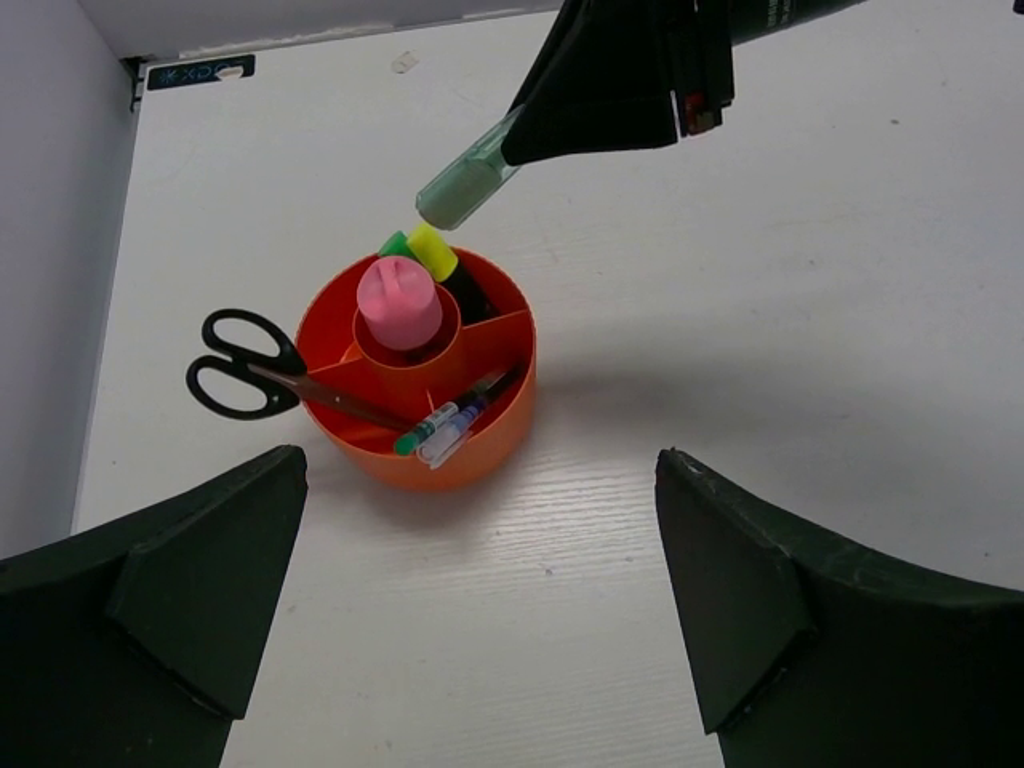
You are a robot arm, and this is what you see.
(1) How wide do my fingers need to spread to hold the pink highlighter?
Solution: Around 40 millimetres, I'd say.
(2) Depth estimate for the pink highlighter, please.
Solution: Estimated at 321 millimetres.
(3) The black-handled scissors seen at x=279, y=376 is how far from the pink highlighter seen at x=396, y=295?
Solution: Around 90 millimetres.
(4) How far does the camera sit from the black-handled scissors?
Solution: The black-handled scissors sits about 356 millimetres away.
